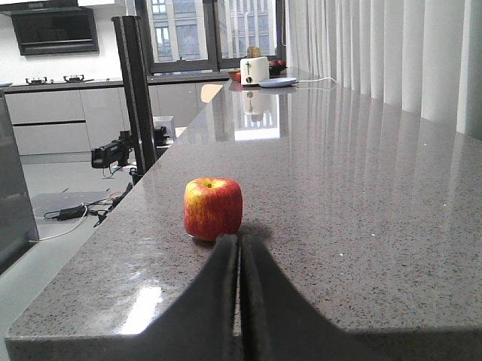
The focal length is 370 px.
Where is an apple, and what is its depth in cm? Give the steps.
Location: (213, 199)
Endpoints: (213, 177), (213, 241)
Size in pixels = 241 - 177 = 64 px
Real size ≈ 7.3 cm
Distance from the camera = focal length × real size / size in pixels = 370 × 7.3 / 64 = 42.2 cm
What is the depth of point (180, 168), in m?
0.711
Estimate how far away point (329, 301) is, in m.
0.308
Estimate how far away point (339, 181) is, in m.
0.579
